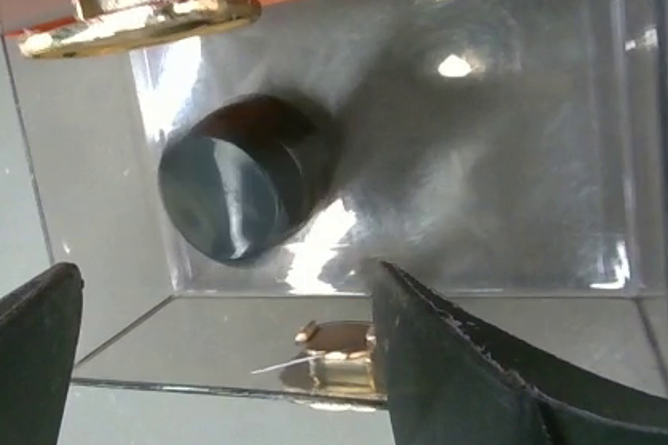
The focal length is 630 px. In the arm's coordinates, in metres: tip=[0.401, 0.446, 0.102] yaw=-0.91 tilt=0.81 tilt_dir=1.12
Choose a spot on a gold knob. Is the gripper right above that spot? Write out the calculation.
Gold knob: pixel (137, 3)
Spot straight below the gripper: (321, 219)
Error right in the picture ≈ 0.003 m
Error up in the picture ≈ 0.058 m
Picture right, in the arm's axes = (cos(yaw), sin(yaw)) = (cos(-0.91), sin(-0.91)) = (0.614, -0.790)
Picture up, in the arm's axes = (-sin(yaw), cos(yaw)) = (0.790, 0.614)
Move = error right · picture right + error up · picture up = 0.003 · (0.614, -0.790) + 0.058 · (0.790, 0.614) = (0.048, 0.033) m
Target = tip + move = (0.401, 0.446) + (0.048, 0.033) = (0.449, 0.479) m
Length of the move = √(0.048² + 0.033²) = 0.058 m
Lined up (within 0.02 m)? 0.058 ≥ 0.02, so no
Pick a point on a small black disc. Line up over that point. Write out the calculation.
Small black disc: pixel (243, 179)
Spot straight below the gripper: (321, 219)
Error right in the picture ≈ 0.003 m
Error up in the picture ≈ 0.024 m
Picture right, in the arm's axes = (cos(yaw), sin(yaw)) = (cos(-0.91), sin(-0.91)) = (0.614, -0.790)
Picture up, in the arm's axes = (-sin(yaw), cos(yaw)) = (0.790, 0.614)
Move = error right · picture right + error up · picture up = 0.003 · (0.614, -0.790) + 0.024 · (0.790, 0.614) = (0.021, 0.012) m
Target = tip + move = (0.401, 0.446) + (0.021, 0.012) = (0.422, 0.458) m
Length of the move = √(0.021² + 0.012²) = 0.024 m
Already lined up (within 0.02 m)? 0.024 ≥ 0.02, so no
